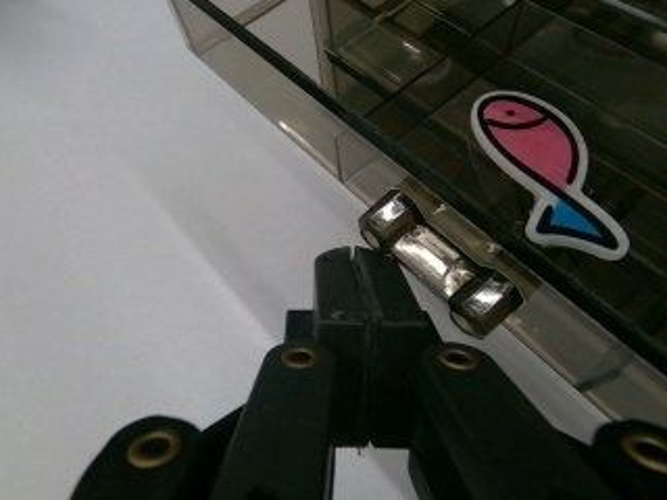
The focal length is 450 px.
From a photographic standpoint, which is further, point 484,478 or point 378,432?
point 378,432

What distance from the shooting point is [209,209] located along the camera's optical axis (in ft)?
0.685

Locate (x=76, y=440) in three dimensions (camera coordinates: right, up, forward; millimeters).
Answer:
(-100, -74, 169)

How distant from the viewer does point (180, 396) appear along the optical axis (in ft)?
0.565

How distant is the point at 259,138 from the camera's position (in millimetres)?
224

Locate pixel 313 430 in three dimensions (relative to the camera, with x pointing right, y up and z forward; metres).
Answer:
(-0.003, -0.023, 0.057)

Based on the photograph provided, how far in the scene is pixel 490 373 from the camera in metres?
0.069

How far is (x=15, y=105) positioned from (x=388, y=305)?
0.280 m

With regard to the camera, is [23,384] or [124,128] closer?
[23,384]

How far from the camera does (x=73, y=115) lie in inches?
9.71

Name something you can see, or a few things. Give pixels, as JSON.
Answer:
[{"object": "small metal latch", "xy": [438, 259]}, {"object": "pink fish sticker", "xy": [545, 169]}]

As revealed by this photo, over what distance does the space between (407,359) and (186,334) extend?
0.422ft

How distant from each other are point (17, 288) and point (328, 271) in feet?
0.584

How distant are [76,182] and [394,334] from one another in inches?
8.31

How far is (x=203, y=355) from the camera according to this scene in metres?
0.179

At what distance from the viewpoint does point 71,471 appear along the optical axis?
0.538 ft

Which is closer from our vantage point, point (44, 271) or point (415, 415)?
point (415, 415)

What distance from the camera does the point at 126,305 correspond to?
0.629ft
